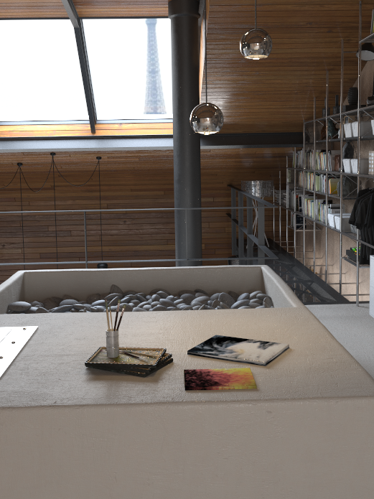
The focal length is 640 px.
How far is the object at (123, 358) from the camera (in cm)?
249.1
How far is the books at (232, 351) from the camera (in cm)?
264.8
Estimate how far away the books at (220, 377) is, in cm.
230.4
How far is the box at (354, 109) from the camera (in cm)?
633.4
